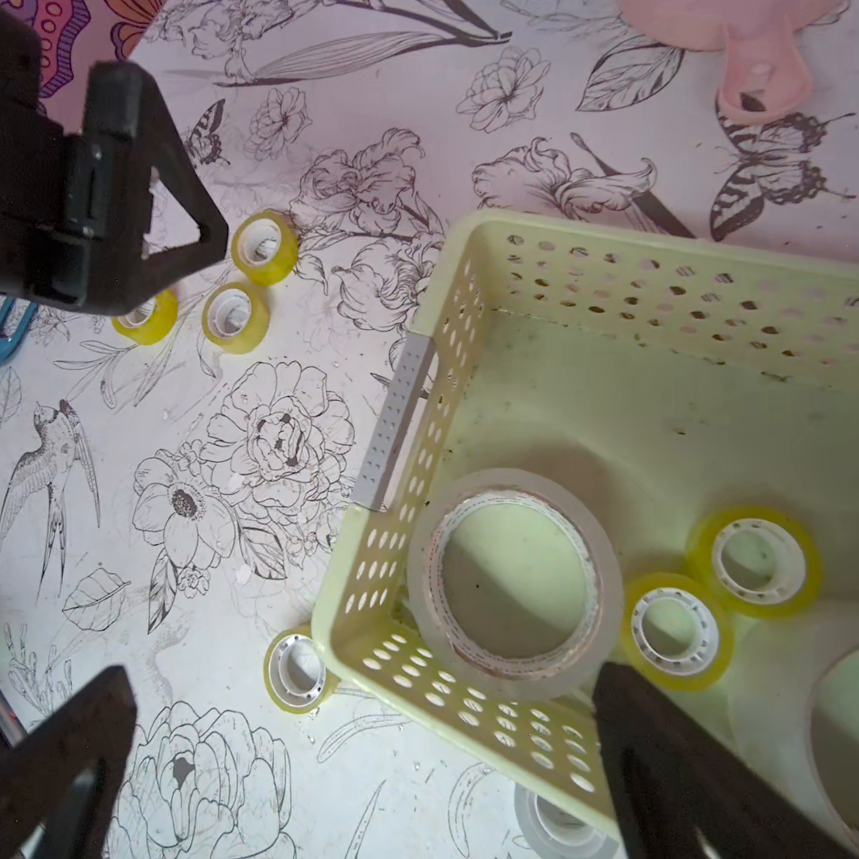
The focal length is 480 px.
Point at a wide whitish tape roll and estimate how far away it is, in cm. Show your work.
Pixel: (519, 675)
Endpoints: (408, 584), (621, 584)
Size in pixels = 621 - 408 = 213 px
Actual size: about 9.6 cm
Distance = focal length * actual size / size in pixels = 480 * 9.6 / 213 = 21.6 cm
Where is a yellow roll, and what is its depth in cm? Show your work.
Pixel: (266, 240)
Endpoints: (242, 224), (291, 272)
Size in pixels = sqrt((291 - 242)^2 + (272 - 224)^2) = 69 px
Actual size: about 5.3 cm
Distance = focal length * actual size / size in pixels = 480 * 5.3 / 69 = 36.9 cm
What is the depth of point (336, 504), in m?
0.310
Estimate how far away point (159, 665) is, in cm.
32.1
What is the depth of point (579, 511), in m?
0.225
